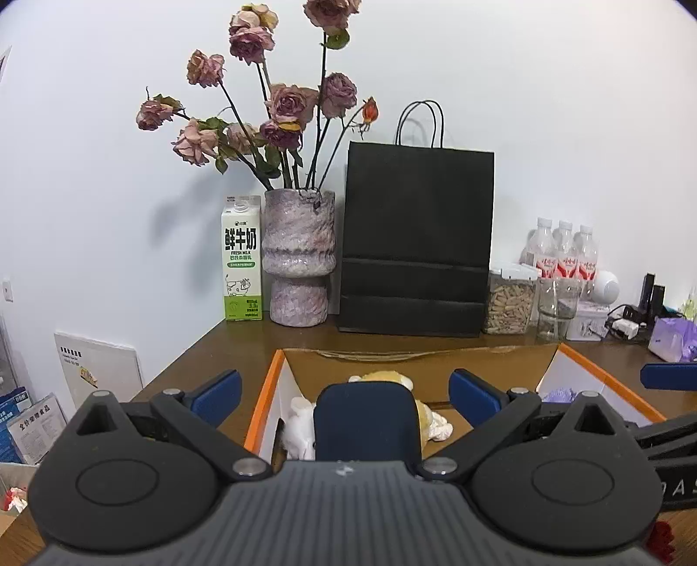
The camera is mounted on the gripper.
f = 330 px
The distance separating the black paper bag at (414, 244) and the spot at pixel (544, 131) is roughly 41.9 centimetres.
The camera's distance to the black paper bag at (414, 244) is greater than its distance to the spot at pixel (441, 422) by 25.0 centimetres.
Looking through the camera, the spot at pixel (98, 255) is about 70.1 centimetres away.
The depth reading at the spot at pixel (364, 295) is 55.3 centimetres.
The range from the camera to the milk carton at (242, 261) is 57.3 centimetres.
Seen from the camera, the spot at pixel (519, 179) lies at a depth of 58.6 centimetres.
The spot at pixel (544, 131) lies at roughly 55.0 centimetres from the camera.
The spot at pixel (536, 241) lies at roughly 59.1 centimetres from the camera.
